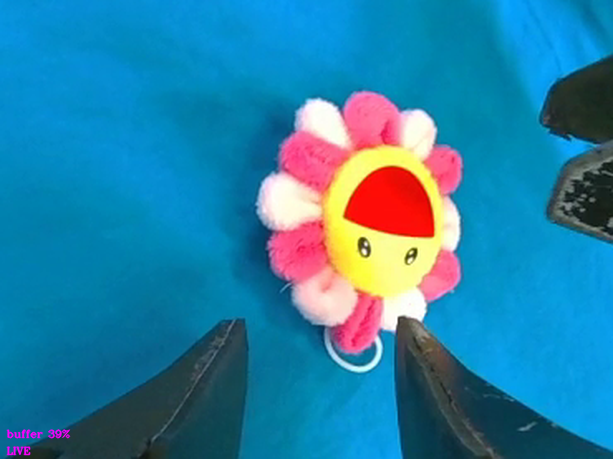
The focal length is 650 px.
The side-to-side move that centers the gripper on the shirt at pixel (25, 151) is 7 cm to the left.
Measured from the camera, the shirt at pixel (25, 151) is 15 cm away.
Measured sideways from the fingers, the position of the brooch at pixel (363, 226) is 1 cm to the right.
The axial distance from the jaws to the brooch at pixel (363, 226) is 3 cm.
